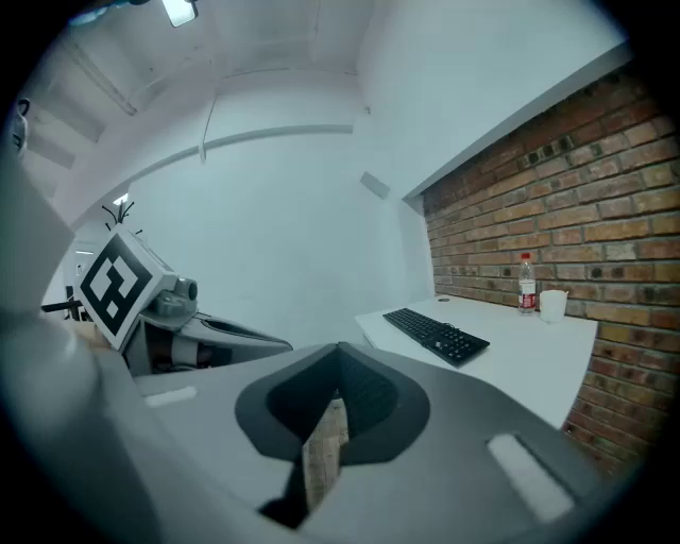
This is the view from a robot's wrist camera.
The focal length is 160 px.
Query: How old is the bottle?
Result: Can't tell from the photo
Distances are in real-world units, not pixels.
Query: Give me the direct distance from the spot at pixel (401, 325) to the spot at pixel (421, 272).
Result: About 22.2 inches, straight-line.
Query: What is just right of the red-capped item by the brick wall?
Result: A white cup
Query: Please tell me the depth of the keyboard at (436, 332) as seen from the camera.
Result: I'd estimate 17.3 inches.
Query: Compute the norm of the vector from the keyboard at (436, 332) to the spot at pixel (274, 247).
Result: About 38.6 inches.
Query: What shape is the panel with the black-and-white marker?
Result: Square
